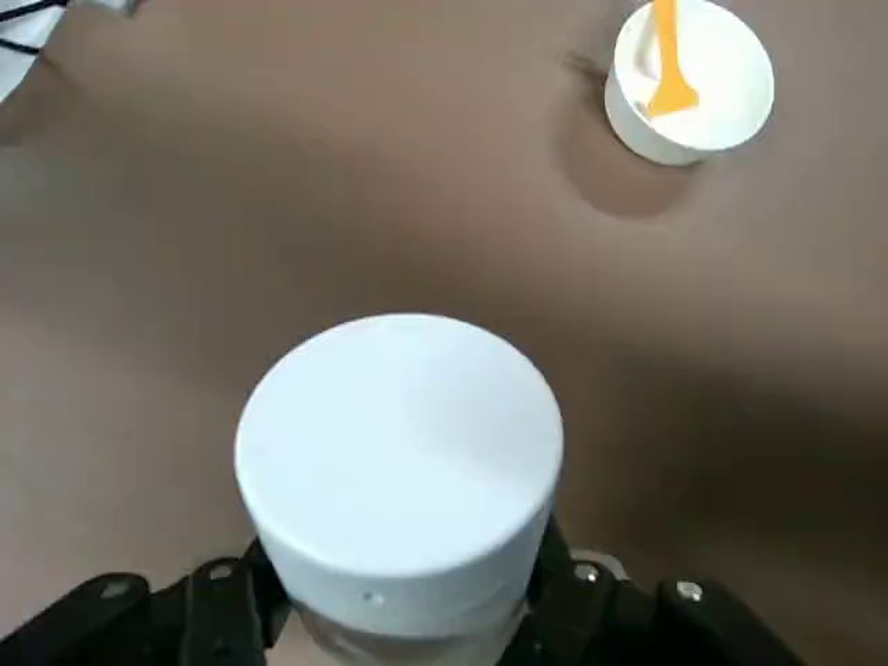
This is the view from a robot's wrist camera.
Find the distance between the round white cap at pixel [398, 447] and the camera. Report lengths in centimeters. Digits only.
9.1
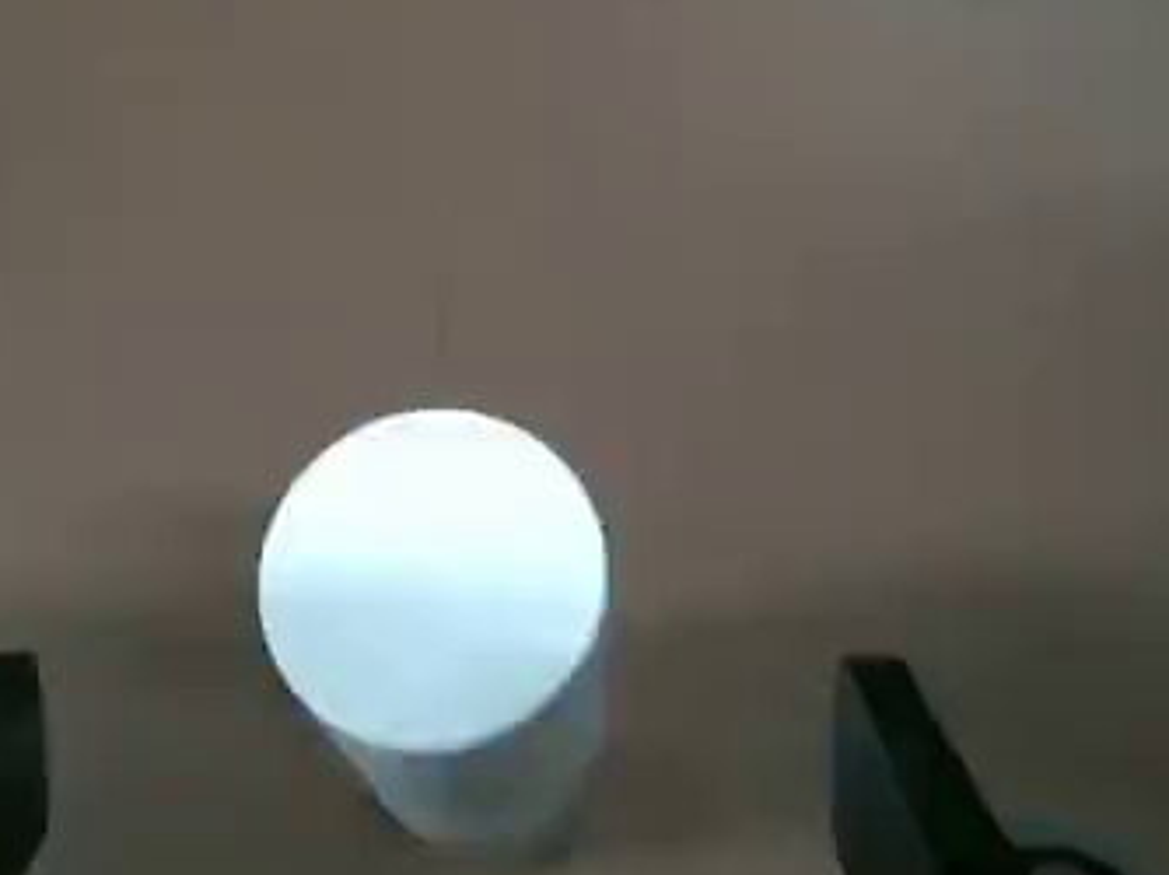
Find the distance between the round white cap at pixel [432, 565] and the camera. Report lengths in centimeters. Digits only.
22.9
